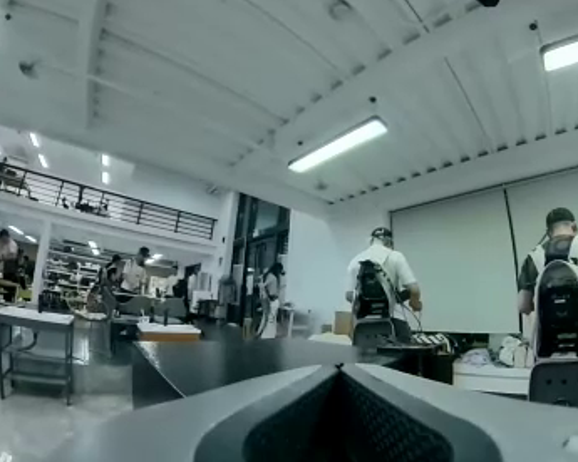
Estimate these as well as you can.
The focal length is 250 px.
How far from the camera would you say the spot at (449, 263) is? Report lengths in feet. Tell me briefly. From the viewpoint of this photo, the spot at (449, 263) is 10 feet away.
How far from the camera would you say the spot at (277, 52) is? Report lengths in feet. Tell me briefly. From the viewpoint of this photo, the spot at (277, 52) is 5 feet away.
How far from the camera would you say the spot at (267, 143) is? Report lengths in feet. Tell me briefly. From the viewpoint of this photo, the spot at (267, 143) is 9 feet away.
